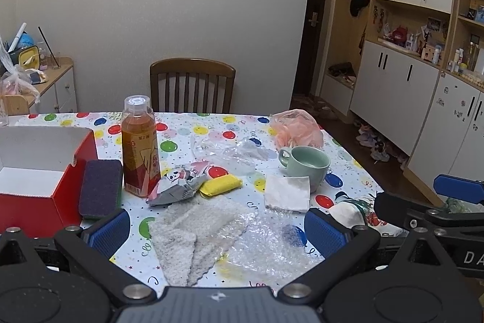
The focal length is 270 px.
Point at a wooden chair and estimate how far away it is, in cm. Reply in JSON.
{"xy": [193, 85], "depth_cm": 143.8}
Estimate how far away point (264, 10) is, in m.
1.313
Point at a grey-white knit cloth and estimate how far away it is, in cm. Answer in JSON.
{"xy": [197, 236], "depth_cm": 41.3}
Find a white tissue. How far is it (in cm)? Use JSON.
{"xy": [288, 197], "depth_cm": 50.3}
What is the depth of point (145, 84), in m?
1.398
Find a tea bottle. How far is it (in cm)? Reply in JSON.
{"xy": [140, 151], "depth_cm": 44.4}
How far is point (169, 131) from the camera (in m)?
0.724
